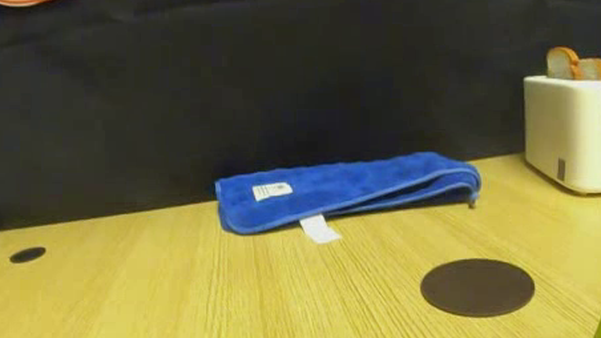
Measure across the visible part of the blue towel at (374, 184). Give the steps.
True size: about 34.6 cm
Opposite edges: (219, 208), (476, 170)
Size in the image = sqrt((476 - 219)^2 + (208 - 170)^2) = 260 px
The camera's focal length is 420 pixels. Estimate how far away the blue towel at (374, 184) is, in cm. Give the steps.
Distance = focal length * true size / size in the image = 420 * 34.6 / 260 = 55.9 cm
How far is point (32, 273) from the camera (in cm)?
46.5
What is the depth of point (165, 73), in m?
0.566
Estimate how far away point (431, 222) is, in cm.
46.9
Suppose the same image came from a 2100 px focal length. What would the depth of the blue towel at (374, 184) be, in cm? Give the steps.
Distance = focal length * true size / size in the image = 2100 * 34.6 / 260 = 279.5 cm
